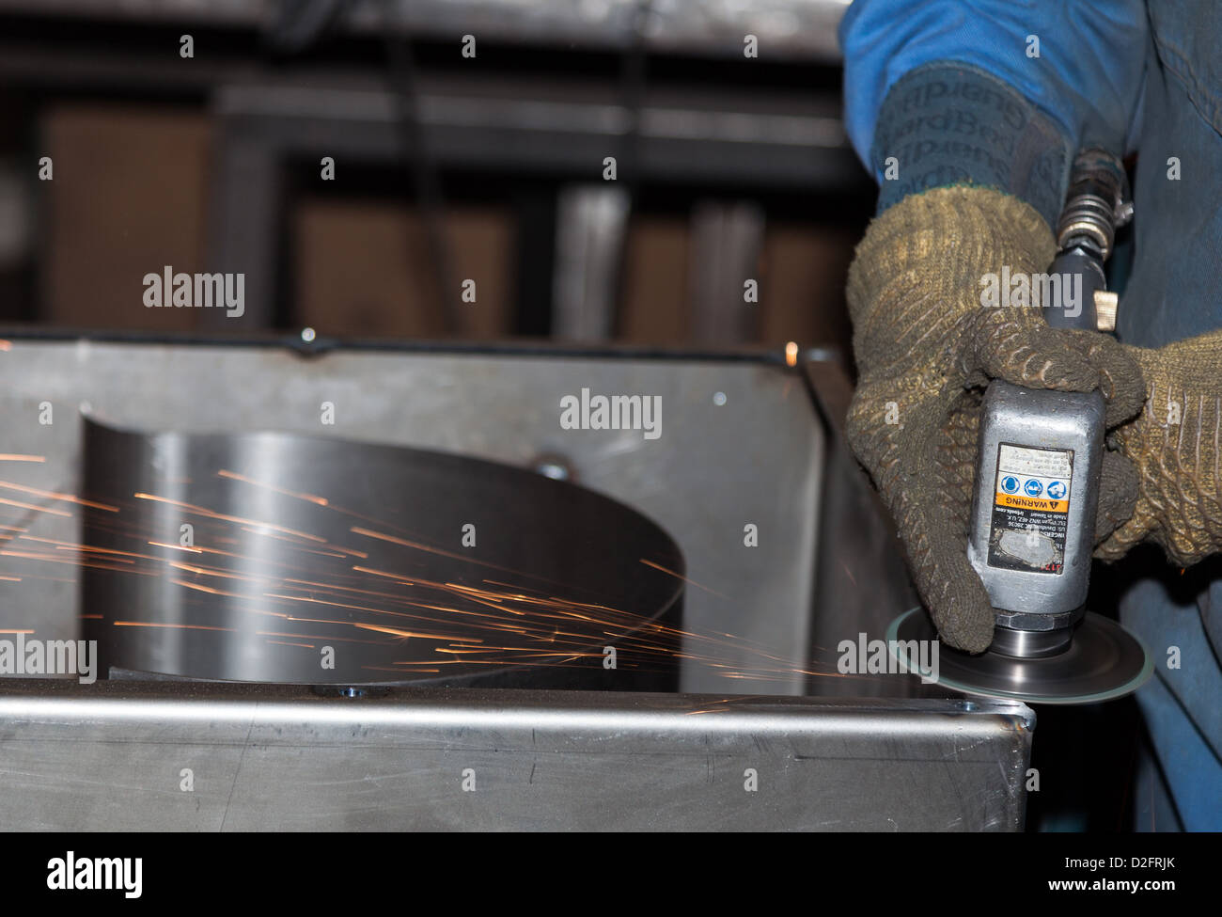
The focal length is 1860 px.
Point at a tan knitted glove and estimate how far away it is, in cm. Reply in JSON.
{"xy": [951, 378], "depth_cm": 85.4}
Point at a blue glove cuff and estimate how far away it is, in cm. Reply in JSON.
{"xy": [968, 139], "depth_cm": 95.5}
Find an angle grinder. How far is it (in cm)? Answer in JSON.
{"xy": [1043, 497], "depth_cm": 80.1}
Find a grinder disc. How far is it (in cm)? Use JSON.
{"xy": [1037, 679], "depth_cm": 83.0}
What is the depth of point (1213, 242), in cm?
92.9
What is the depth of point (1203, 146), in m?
0.947
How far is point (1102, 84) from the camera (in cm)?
102.2
